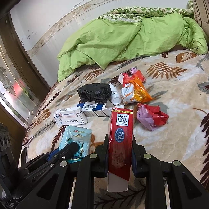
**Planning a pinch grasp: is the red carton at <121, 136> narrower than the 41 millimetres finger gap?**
Yep.

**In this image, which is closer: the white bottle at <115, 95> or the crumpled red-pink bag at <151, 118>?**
crumpled red-pink bag

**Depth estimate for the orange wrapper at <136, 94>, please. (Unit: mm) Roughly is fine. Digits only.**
225

